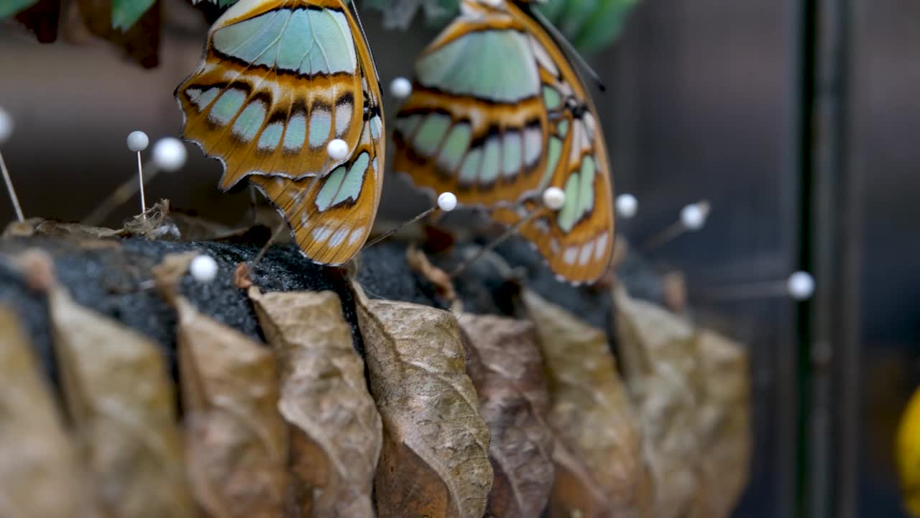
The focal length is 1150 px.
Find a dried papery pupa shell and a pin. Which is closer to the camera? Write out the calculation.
Dried papery pupa shell: at (722, 423), depth ≈ 16.7 cm
Pin: at (767, 289), depth ≈ 18.8 cm
Depths: 16.7 < 18.8
Closer to the camera: dried papery pupa shell
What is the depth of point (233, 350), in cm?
10.5
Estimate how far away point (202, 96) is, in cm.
11.7
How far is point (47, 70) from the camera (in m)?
0.137
